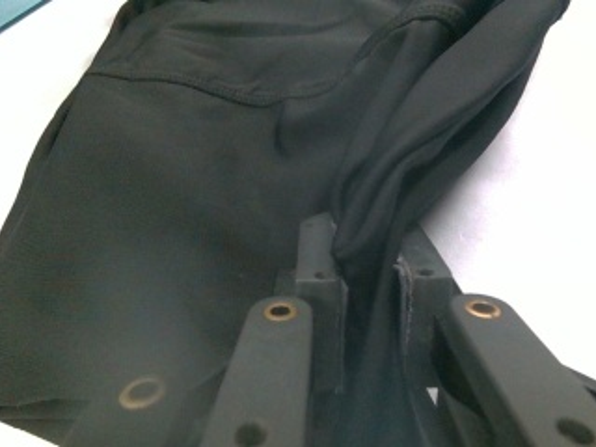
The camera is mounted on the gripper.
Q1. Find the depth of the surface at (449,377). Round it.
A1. That's 6 cm.

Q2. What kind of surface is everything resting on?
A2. It is a plain white, smooth surface.

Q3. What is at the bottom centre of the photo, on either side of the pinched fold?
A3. The gripper's two jaws

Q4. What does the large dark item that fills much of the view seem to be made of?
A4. Stitched fabric

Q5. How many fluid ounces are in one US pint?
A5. 16 fluid ounces

